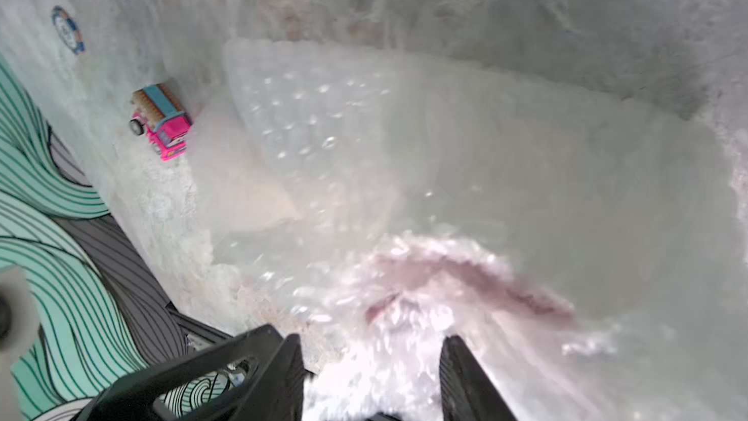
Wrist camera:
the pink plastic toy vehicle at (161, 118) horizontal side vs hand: left
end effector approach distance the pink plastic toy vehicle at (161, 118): 191 mm
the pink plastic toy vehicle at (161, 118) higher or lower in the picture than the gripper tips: higher
